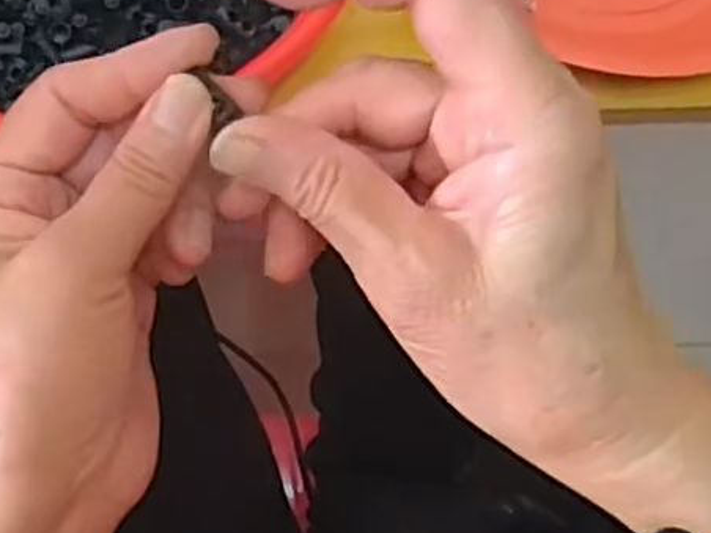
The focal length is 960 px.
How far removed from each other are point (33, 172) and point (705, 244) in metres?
0.967

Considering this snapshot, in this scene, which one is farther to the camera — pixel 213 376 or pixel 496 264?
pixel 213 376

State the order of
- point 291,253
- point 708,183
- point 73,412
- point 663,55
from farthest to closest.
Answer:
point 708,183
point 663,55
point 291,253
point 73,412

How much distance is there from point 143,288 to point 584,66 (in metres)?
0.224

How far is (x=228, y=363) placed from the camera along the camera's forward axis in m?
0.511

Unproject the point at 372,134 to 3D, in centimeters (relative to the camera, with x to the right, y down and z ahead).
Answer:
(0.3, -3.3, 24.0)

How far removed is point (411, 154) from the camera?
25.0 centimetres

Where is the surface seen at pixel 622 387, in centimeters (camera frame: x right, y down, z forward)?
(5.8, 2.7, 23.1)

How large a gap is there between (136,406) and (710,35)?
295mm

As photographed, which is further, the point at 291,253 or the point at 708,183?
the point at 708,183

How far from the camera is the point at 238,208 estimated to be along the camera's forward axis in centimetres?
24.8

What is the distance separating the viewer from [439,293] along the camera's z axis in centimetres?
22.1

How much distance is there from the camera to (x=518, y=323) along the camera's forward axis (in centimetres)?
22.0

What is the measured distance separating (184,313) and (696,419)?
322 millimetres

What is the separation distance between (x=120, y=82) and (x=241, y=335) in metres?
0.289

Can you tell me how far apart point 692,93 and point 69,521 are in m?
0.317

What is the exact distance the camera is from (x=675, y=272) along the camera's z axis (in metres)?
1.110

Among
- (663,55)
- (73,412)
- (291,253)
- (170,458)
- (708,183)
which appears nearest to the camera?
(73,412)

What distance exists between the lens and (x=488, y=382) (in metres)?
0.226

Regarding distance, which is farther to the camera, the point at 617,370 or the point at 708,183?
the point at 708,183

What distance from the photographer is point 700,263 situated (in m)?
1.103

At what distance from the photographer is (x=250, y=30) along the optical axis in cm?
37.8

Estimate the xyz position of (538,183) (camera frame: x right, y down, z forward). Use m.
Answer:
(0.037, -0.018, 0.214)
